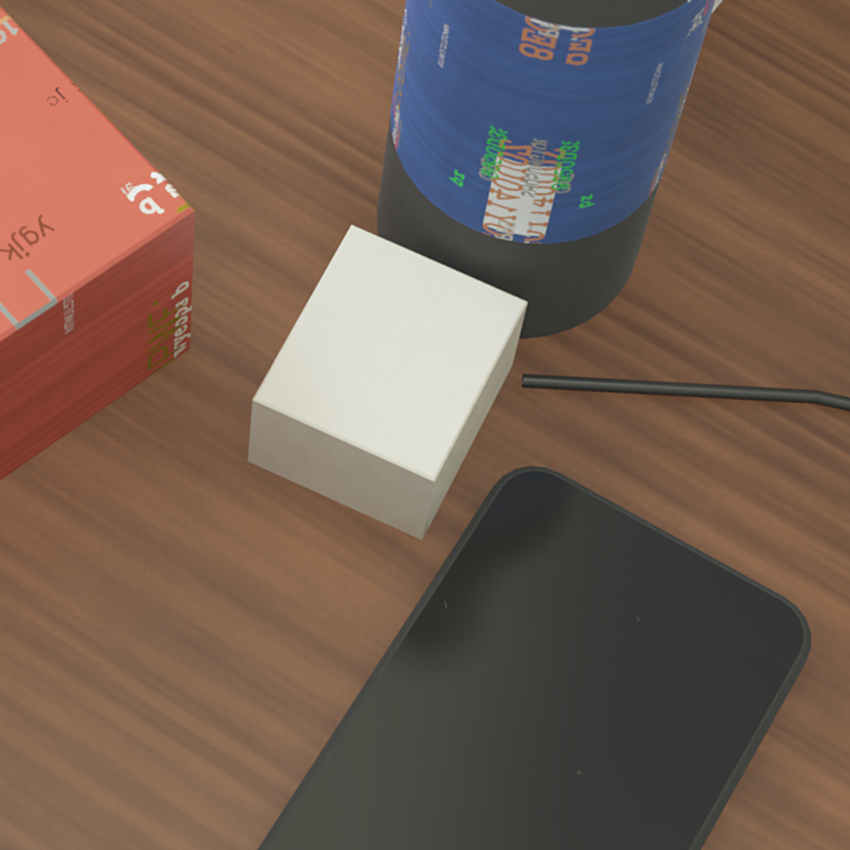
How far from the camera would you say the spot at [456, 677] is? Use a full sentence. -> The distance between the lens and the spot at [456, 677] is 56.9 cm.
How far from the camera would you say the block at pixel [385, 382] is? Use a full sentence. -> The distance between the lens and the block at pixel [385, 382] is 57.7 cm.
How far from the camera would you say the spot at [435, 709] is? Use a full sentence. -> The distance between the lens and the spot at [435, 709] is 56.5 cm.
How far from the camera would you say the spot at [552, 55] is? Use a full sentence. -> The distance between the lens and the spot at [552, 55] is 52.5 cm.
How far from the camera would you say the spot at [763, 590] is? Use a full sentence. -> The distance between the lens and the spot at [763, 590] is 58.5 cm.
How far from the camera would you say the spot at [279, 417] is? Use a full sentence. -> The distance between the lens and the spot at [279, 417] is 57.4 cm.
How far into the scene is the spot at [517, 254], counting from the camera? Use a full sentence. -> The estimated depth of the spot at [517, 254] from the camera is 58.7 cm.
camera to the spot at [10, 388] distance pls
Use a full sentence. -> The image puts the spot at [10, 388] at a depth of 56.0 cm.
